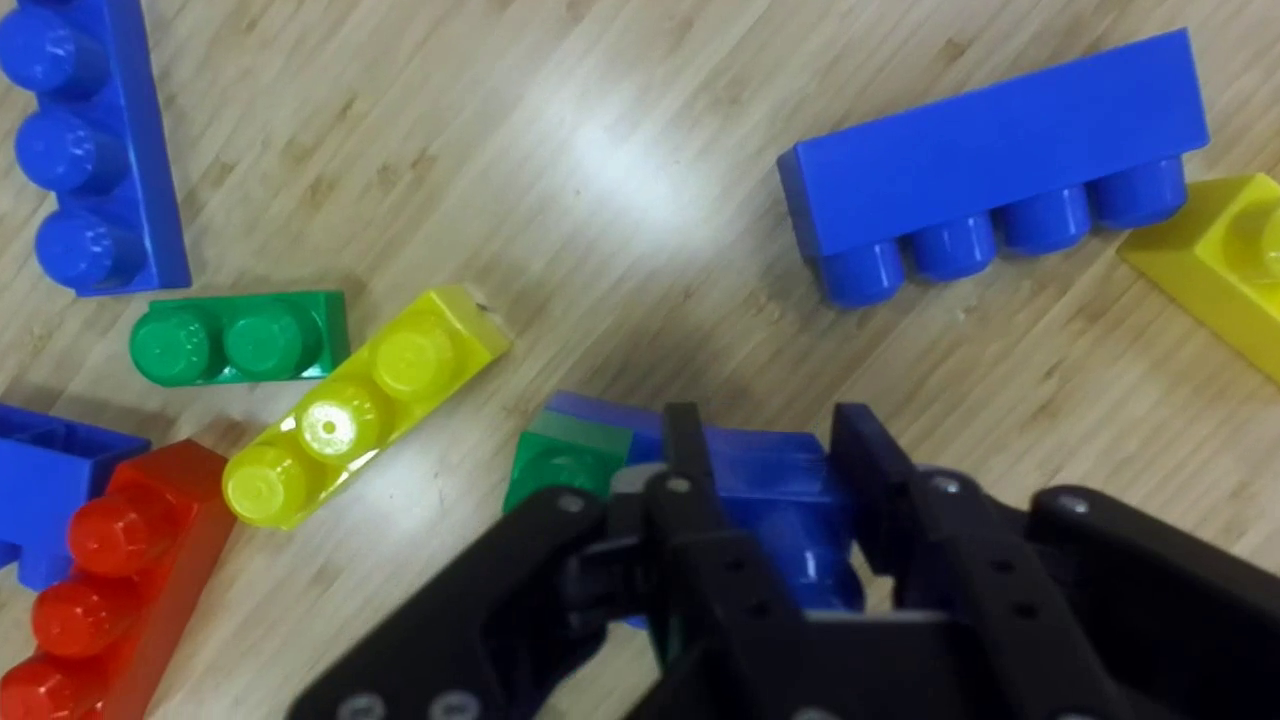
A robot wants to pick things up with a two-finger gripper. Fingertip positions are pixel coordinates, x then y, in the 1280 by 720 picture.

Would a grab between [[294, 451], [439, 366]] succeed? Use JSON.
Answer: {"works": false, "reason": "too_narrow"}

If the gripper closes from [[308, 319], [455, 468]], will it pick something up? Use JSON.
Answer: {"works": true}

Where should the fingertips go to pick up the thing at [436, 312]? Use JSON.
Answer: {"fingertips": [[319, 344], [425, 460]]}

